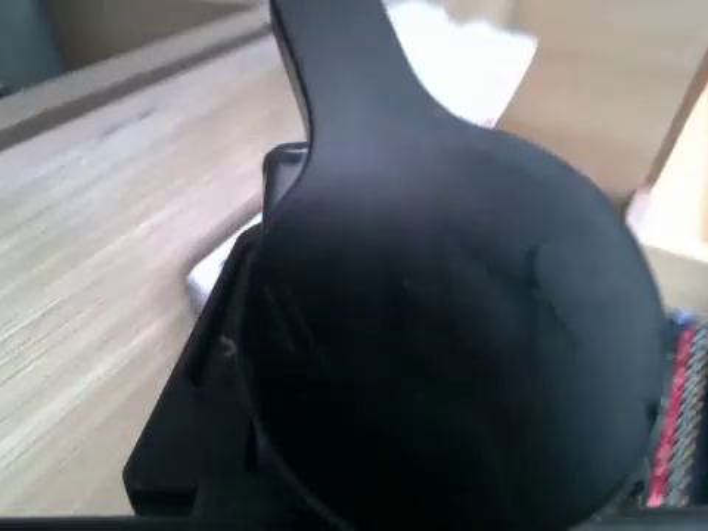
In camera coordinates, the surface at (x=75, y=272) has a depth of 9.1 inches.
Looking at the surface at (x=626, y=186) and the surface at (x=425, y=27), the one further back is the surface at (x=626, y=186).
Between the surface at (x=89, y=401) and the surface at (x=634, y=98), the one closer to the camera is the surface at (x=89, y=401).
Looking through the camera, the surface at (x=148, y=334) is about 11.6 inches away.
